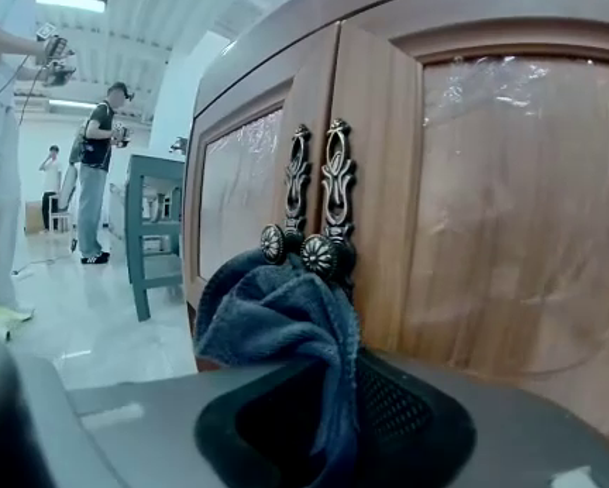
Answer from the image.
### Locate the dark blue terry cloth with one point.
x=286, y=315

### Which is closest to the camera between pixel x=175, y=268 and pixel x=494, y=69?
pixel x=494, y=69

